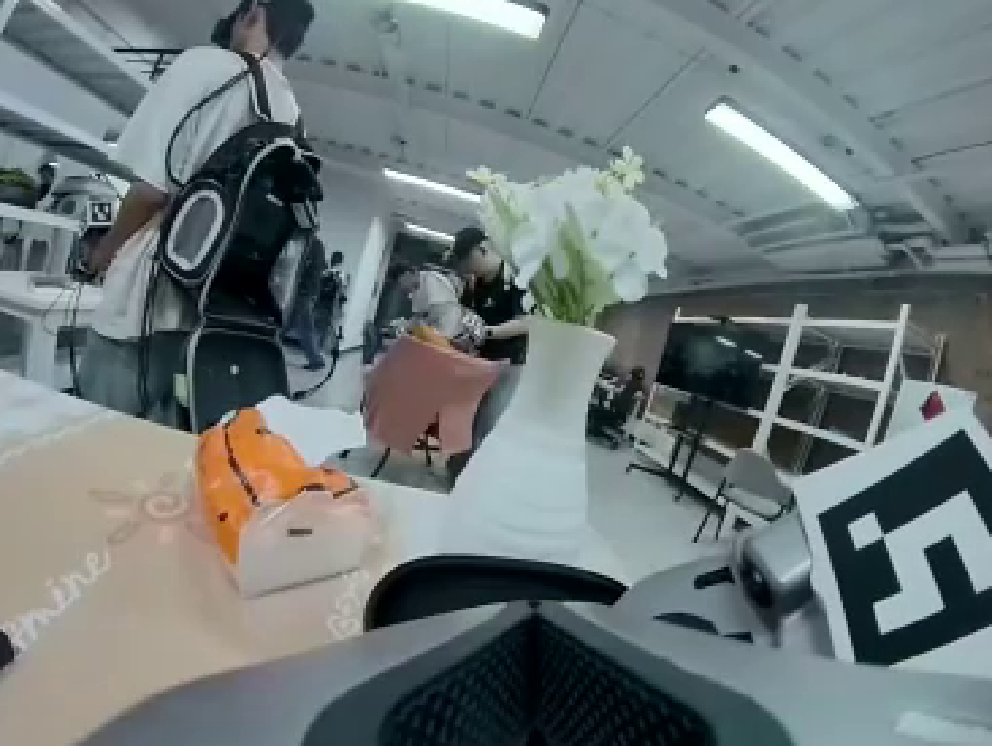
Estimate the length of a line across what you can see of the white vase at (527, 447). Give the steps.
Actual span ≈ 14.6 cm
Opposite edges: (510, 554), (549, 321)
Apparent span = √((549 - 510)² + (554 - 321)²) = 236 px
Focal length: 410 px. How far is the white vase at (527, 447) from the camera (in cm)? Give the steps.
Depth = focal length × actual span / apparent span = 410 × 14.6 / 236 = 25.4 cm
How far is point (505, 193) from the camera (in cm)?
21.8
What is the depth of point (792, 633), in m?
0.107
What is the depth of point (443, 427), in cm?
218.5
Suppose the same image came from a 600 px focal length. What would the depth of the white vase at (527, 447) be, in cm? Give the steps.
Depth = focal length × actual span / apparent span = 600 × 14.6 / 236 = 37.1 cm
